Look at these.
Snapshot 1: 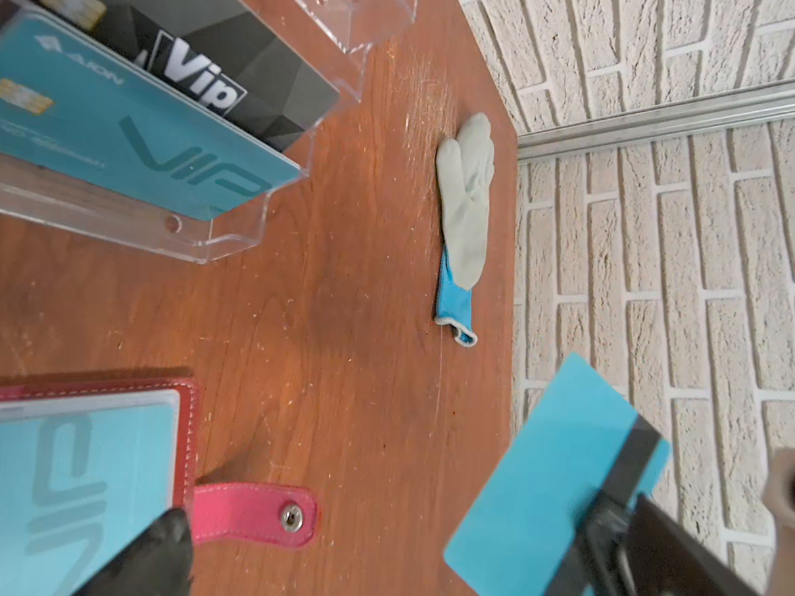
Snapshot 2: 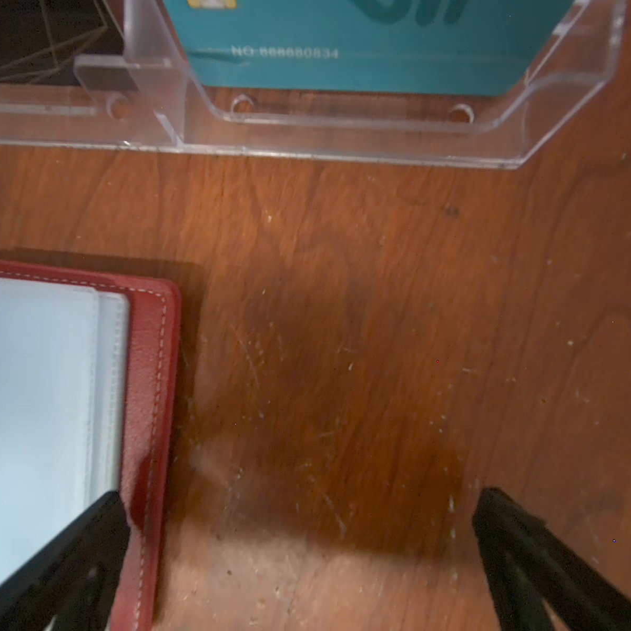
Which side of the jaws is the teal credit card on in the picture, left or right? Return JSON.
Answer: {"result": "right"}
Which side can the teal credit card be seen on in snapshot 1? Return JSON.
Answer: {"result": "left"}
